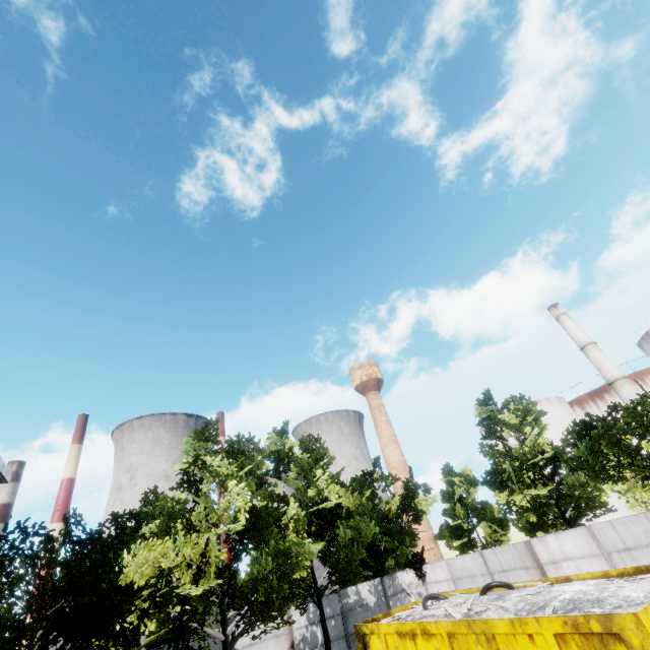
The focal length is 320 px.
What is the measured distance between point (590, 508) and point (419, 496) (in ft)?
30.5

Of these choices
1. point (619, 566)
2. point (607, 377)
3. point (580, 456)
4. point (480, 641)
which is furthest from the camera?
point (607, 377)

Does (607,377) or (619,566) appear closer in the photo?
(619,566)

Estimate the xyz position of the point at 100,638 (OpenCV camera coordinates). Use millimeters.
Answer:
(-6619, 9219, 9562)

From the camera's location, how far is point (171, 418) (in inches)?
3118

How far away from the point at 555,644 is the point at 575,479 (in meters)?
11.7

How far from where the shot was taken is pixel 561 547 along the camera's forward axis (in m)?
13.7

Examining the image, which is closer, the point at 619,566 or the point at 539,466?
the point at 619,566

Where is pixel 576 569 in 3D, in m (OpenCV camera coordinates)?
(10.18, 9.89, 13.16)

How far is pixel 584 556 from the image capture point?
13.0 meters

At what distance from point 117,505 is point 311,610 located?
7091cm

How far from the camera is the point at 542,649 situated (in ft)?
24.7

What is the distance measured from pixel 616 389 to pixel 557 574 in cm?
3140

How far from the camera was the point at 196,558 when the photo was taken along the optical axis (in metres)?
9.71

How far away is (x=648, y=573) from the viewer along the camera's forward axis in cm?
956

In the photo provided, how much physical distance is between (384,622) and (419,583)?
8.63 metres

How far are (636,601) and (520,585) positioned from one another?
229 inches

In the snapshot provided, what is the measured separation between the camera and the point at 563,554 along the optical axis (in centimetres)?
1361

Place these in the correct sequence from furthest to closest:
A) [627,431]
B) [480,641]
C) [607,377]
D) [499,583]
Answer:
[607,377] → [627,431] → [499,583] → [480,641]

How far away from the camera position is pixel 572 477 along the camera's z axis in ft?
56.3

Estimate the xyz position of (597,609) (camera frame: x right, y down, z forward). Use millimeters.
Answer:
(6145, 6420, 7324)

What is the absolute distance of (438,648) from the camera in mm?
10055

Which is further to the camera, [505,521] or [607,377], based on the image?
[607,377]
